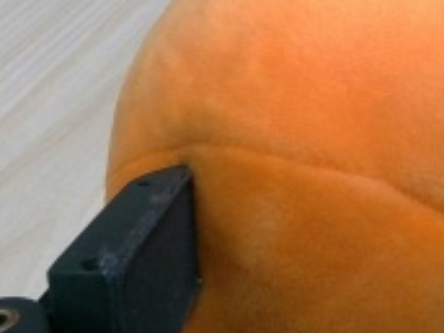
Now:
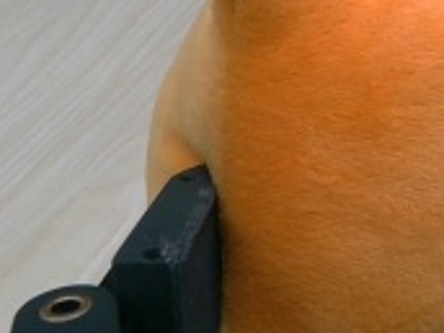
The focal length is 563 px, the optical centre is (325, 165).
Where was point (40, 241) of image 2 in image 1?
[100, 105]
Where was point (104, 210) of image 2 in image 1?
hidden
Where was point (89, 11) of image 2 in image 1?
out of view
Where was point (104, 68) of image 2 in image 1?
out of view
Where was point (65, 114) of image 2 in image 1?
out of view
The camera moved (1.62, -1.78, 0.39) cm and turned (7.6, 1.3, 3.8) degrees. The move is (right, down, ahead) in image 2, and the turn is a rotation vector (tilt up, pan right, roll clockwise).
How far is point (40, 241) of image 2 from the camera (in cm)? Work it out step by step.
Same point in image 1: (100, 105)
Lens distortion: small
Corrected for the turn = (100, 105) rotated by (-7.6, -1.3, -3.8) degrees = (85, 195)
Parallax in y = 195 - 241 = -46 px
Pixels from centre = 195 - 165 = 30 px
Depth = (focal length × move down - pixels from centre × move ahead) / parallax = (563 × (-1.78) - 30 × 0.39) / (-46) = (-1002.14 - 11.7) / (-46) = -1013.84 / (-46) = 22.0 cm
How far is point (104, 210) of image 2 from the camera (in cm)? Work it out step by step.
Same point in image 1: hidden, so can't triangulate
Depth ≈ 22.3 cm
